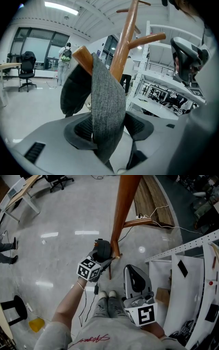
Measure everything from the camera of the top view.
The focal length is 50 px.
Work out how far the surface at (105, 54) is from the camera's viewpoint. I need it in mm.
roughly 3985 mm
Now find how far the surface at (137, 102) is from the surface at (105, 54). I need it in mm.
roughly 4625 mm
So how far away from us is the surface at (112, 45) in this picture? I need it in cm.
roughly 396.3 cm
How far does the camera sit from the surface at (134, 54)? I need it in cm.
roughly 547.2 cm
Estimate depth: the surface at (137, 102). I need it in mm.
roughly 533 mm
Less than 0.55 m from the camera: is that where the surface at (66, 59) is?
no
